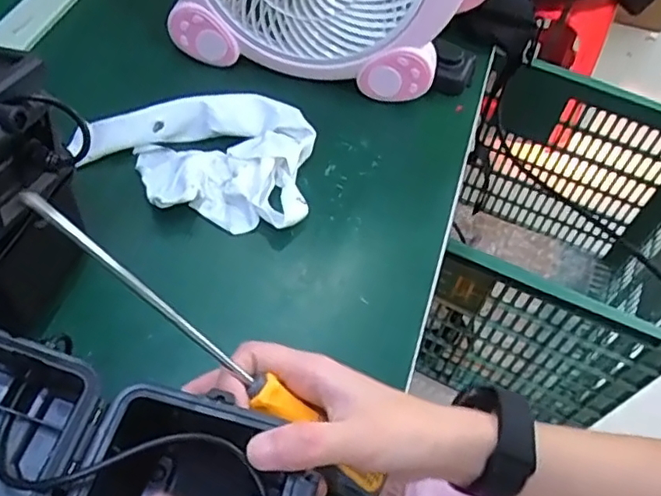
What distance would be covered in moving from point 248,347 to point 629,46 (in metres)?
1.491

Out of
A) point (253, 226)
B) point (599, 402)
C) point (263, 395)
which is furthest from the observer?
point (599, 402)

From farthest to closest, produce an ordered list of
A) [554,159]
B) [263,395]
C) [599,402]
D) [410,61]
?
1. [554,159]
2. [599,402]
3. [410,61]
4. [263,395]

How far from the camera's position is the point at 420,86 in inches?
20.95

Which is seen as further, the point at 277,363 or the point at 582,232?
the point at 582,232

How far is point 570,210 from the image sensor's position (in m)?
1.242

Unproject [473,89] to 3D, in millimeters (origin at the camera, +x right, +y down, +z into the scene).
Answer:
(132, -147, 577)

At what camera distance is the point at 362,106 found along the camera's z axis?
0.547 meters

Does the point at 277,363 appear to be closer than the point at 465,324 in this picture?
Yes

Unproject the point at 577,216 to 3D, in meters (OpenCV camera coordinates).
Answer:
(0.487, -0.062, 1.241)

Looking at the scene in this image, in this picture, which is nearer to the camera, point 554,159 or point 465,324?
point 465,324

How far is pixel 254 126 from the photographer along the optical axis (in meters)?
0.494

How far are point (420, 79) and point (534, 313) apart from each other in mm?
489

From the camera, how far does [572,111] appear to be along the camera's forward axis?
3.555ft

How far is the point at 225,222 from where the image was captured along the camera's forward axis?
0.463 metres

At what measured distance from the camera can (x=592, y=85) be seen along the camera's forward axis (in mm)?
1049

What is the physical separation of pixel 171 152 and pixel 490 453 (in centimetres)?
32.5

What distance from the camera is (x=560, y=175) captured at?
1197mm

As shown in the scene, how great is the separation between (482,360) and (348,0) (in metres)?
0.751

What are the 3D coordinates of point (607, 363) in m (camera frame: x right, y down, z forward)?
(0.404, 0.168, 0.917)

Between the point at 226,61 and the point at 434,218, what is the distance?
0.757ft

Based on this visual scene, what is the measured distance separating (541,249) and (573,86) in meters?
0.376

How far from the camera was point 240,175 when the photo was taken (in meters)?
0.467
